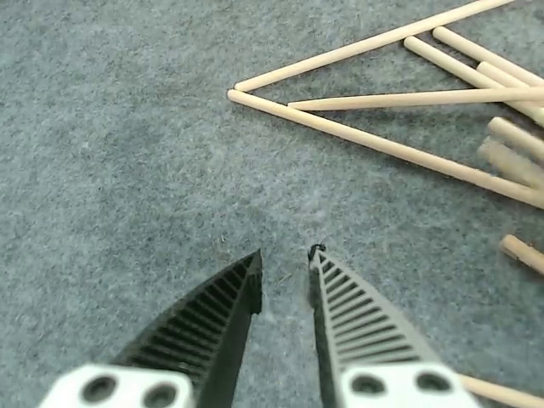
Operator: depth from camera for the spot at (152,56)
Measure in cm. Say it as you would aloud.
Robot: Twenty-three centimetres
Operator: Depth-wise, which is further back, the spot at (229,160) or the spot at (365,340)?
Robot: The spot at (229,160)
Operator: How far into the scene is the spot at (129,215), counting from the camera in cm? Say it as you would aloud.
Robot: Twenty centimetres
